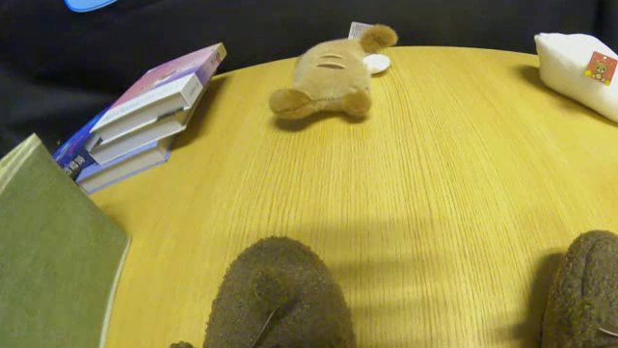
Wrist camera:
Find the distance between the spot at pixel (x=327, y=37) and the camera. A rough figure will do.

625 mm.

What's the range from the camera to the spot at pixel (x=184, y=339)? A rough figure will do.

206 mm.

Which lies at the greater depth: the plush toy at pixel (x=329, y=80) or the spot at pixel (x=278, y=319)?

The plush toy at pixel (x=329, y=80).

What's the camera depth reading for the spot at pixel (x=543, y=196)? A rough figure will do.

226 mm.

